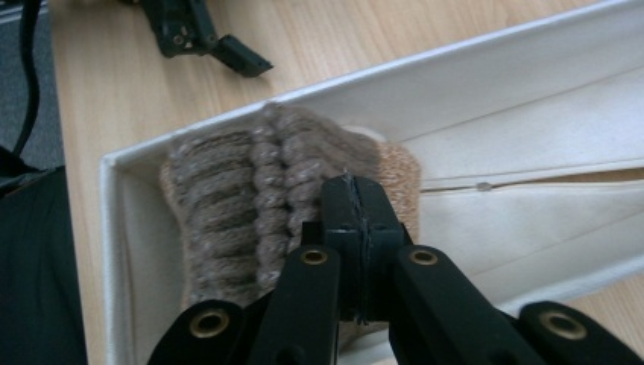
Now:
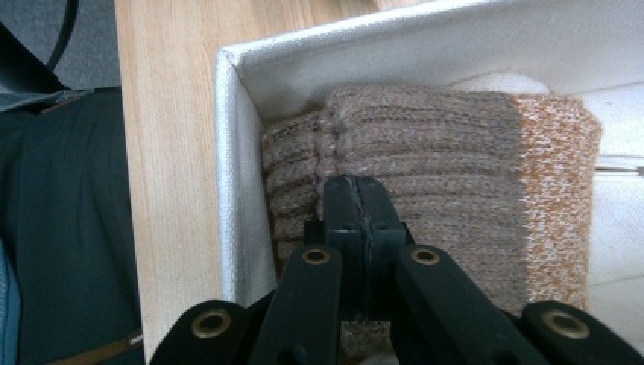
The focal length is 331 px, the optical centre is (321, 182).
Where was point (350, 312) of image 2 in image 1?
on the gripper
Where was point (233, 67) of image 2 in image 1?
[110, 167]
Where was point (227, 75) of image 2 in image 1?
[106, 173]
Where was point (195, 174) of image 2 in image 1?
hidden
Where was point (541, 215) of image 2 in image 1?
hidden
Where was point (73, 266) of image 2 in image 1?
[34, 333]
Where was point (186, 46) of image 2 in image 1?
[118, 132]
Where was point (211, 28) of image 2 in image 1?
[138, 115]
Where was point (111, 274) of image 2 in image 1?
[71, 335]
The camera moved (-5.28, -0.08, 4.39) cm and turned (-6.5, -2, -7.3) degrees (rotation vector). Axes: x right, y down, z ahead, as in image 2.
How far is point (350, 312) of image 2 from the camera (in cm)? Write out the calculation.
Same point in image 1: it moves with the camera, so can't triangulate
Depth by eye: about 8.1 cm
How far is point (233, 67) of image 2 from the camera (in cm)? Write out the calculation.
Same point in image 1: (110, 167)
Lens distortion: small
Corrected for the turn = (110, 167) rotated by (6.5, 2, 7.3) degrees = (129, 104)
Shift in x = 129 - 233 = -104 px
Pixels from centre = 129 - 321 = -192 px
Depth = (focal length * move right - pixels from centre * move ahead) / shift = (331 * (-5.28) - (-192) * 4.39) / (-104) = (-1747.68 - (-842.88)) / (-104) = -904.8 / (-104) = 8.7 cm
